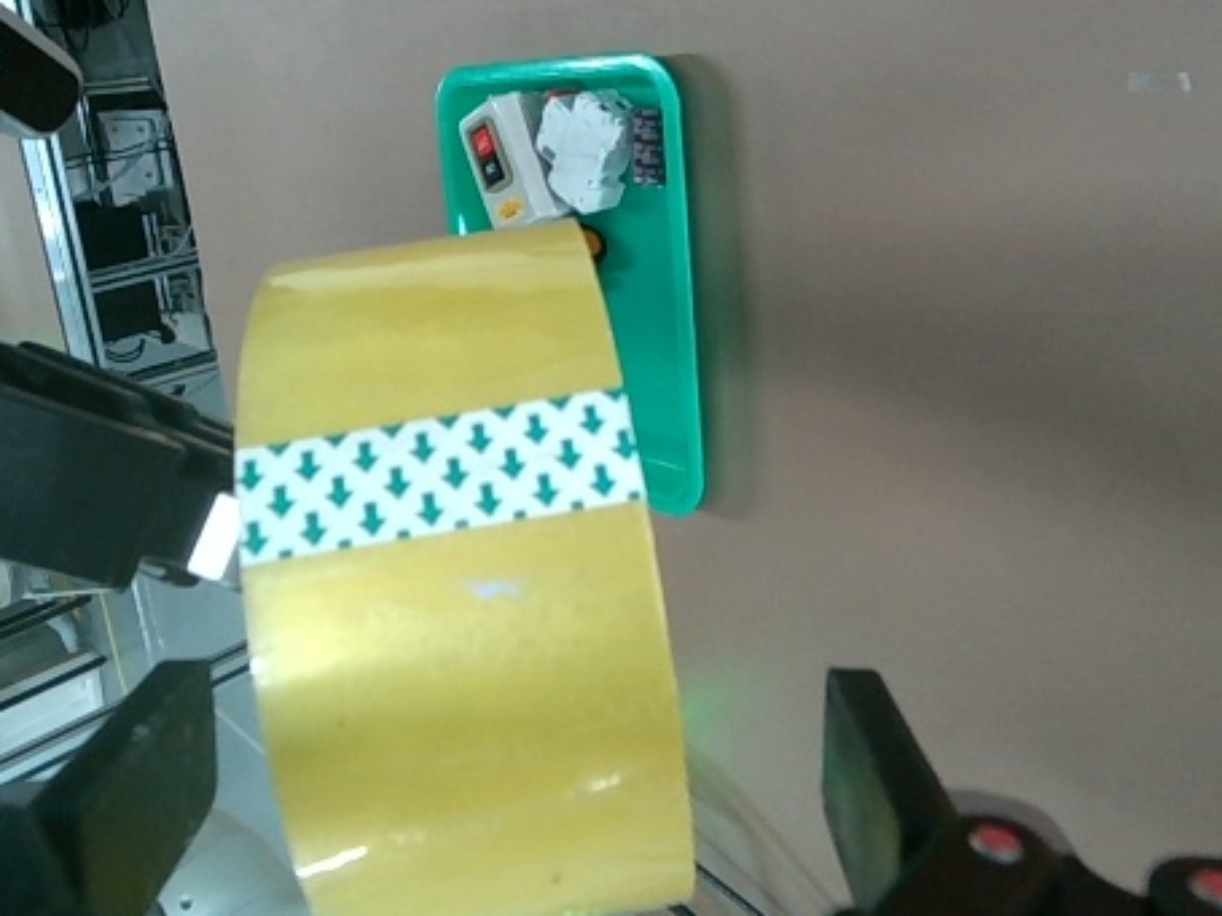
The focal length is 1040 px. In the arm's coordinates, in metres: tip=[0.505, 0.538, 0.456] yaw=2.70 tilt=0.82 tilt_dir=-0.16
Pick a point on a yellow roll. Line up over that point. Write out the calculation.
Yellow roll: at (463, 664)
Spot straight below the gripper: (529, 691)
Gap right in the image ≈ 0.011 m (as if seen from straight overhead; perspective puts the point's pixel left of the landing spot)
Gap up in the image ≈ 0.023 m
Image right, in the arm's axes = (cos(yaw), sin(yaw)) = (cos(2.70), sin(2.70)) = (-0.904, 0.427)
Image up, in the arm's axes = (-sin(yaw), cos(yaw)) = (-0.427, -0.904)
Move = gap right × image right + gap up × image up = 0.011 × (-0.904, 0.427) + 0.023 × (-0.427, -0.904) = (-0.020, -0.016) m
Target = tip + move = (0.505, 0.538) + (-0.020, -0.016) = (0.485, 0.522) m
Distance to move = √((-0.020)² + (-0.016)²) = 0.026 m
Lined up before moving (within 0.02 m)? 0.026 ≥ 0.02, so no
